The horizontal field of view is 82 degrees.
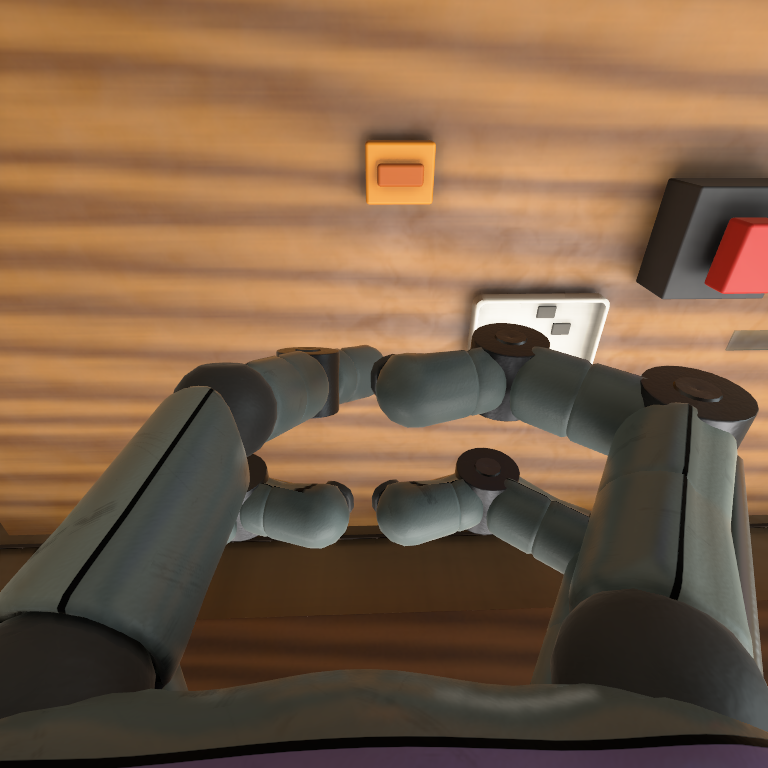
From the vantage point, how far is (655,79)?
1.213ft

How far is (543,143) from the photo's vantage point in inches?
15.45

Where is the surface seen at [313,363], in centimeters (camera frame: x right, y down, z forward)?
(-1.7, -0.5, 10.5)

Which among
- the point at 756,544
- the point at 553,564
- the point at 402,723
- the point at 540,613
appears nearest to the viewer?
the point at 402,723

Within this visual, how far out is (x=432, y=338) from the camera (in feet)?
1.614

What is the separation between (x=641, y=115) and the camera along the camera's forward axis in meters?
0.384

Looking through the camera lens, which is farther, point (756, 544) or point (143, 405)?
point (756, 544)

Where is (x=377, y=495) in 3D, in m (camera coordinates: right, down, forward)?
(-0.002, 0.028, 0.112)

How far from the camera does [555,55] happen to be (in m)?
0.359

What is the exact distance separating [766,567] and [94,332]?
3.331ft

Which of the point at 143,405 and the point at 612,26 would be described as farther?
the point at 143,405

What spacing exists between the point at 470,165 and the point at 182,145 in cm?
25.2

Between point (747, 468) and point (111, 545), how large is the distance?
791 millimetres

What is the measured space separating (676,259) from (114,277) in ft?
1.756

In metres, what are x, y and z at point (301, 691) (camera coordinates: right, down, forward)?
(-0.007, 0.024, 0.035)

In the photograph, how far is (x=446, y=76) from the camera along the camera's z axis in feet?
1.192

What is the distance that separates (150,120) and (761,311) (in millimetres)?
639

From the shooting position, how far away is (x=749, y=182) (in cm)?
38.9

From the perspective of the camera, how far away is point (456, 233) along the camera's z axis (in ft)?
1.416

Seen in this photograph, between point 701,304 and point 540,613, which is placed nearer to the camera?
point 701,304

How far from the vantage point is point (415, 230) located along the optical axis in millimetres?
428

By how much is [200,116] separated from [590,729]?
0.454 m

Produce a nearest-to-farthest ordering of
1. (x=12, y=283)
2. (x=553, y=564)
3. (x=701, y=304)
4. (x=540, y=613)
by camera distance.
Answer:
1. (x=553, y=564)
2. (x=12, y=283)
3. (x=701, y=304)
4. (x=540, y=613)
